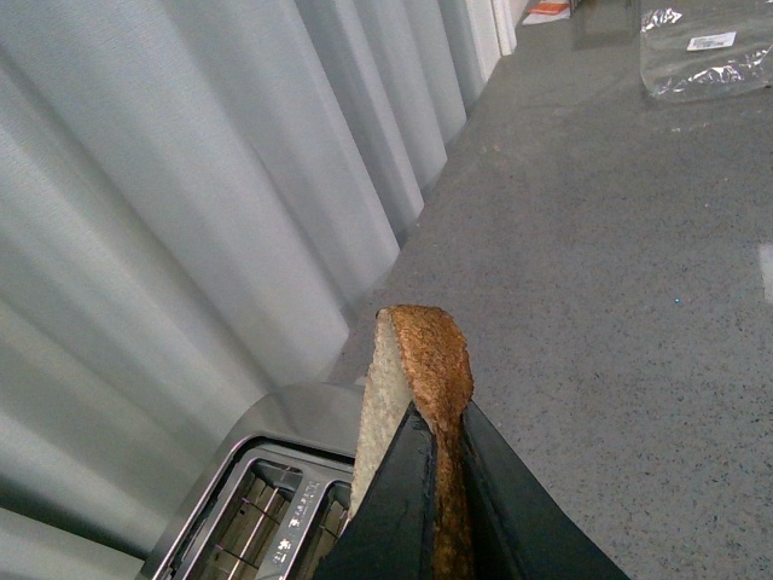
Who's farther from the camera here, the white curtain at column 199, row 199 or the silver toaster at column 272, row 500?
the white curtain
